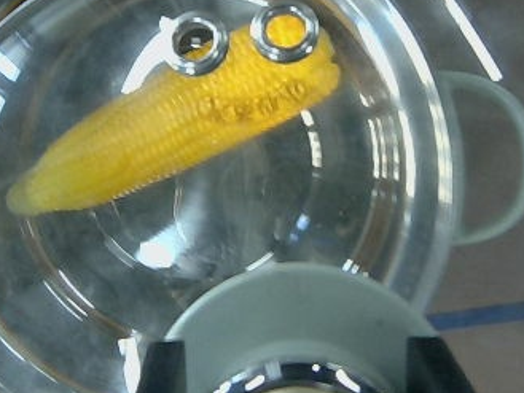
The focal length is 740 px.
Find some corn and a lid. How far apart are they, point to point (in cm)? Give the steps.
Corn: at (166, 126), depth ~ 27.3 cm
Lid: at (319, 113), depth ~ 28.3 cm
Offset in the image plane ~ 5.8 cm
Depth offset = 28.3 - 27.3 = 1.0 cm
Total distance = sqrt(offset in the image plane**2 + depth offset**2) = sqrt(5.8**2 + 1.0**2) = 5.9 cm
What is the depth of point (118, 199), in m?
0.277
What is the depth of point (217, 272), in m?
0.296
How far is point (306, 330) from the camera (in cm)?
15.1
